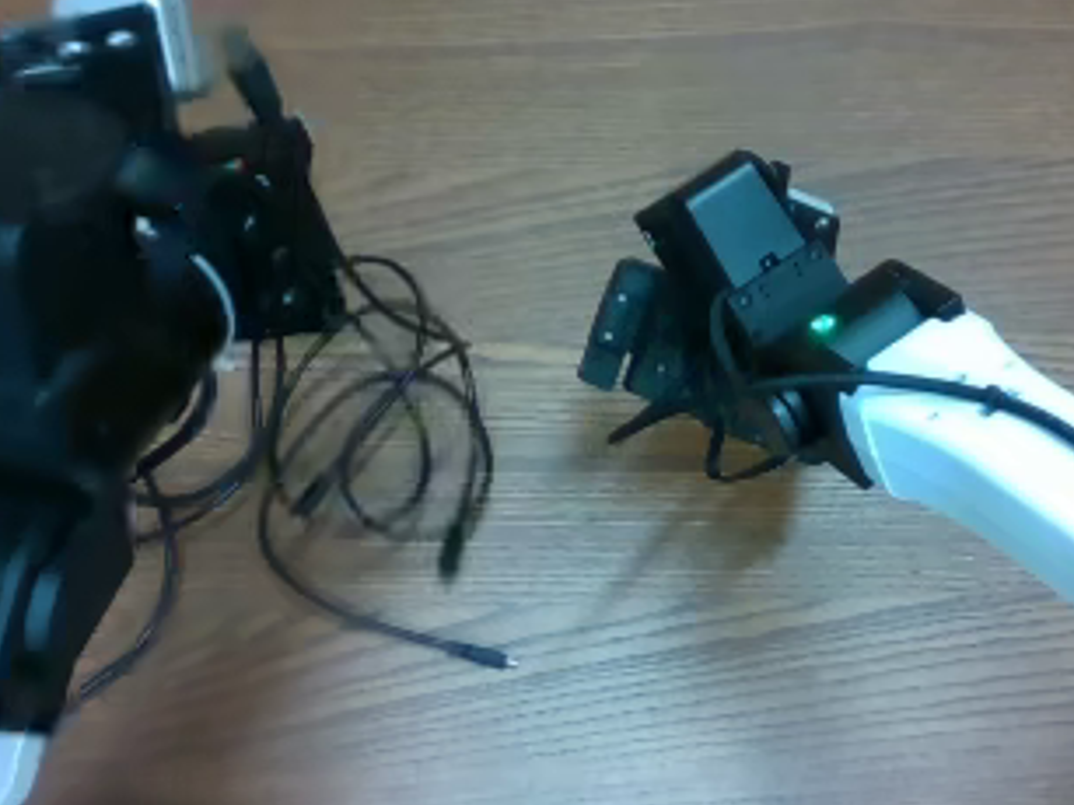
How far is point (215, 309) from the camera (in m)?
0.537
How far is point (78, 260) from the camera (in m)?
0.445
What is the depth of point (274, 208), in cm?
53.9
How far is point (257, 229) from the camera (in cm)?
54.7
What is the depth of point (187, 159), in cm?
55.7
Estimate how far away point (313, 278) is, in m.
0.553
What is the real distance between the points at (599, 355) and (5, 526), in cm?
42.8
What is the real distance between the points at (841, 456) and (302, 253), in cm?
23.0
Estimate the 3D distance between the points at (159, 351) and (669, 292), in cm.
34.1
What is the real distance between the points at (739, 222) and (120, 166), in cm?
30.1
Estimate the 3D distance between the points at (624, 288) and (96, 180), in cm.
40.7
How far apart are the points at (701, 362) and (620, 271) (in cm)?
7.1
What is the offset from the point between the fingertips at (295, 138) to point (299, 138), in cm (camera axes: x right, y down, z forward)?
0.2, 0.1, -0.6
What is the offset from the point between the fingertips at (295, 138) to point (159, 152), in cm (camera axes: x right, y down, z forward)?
-3.7, 1.6, -6.8
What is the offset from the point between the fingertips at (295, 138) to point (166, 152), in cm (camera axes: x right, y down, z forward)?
-3.3, 1.6, -7.1
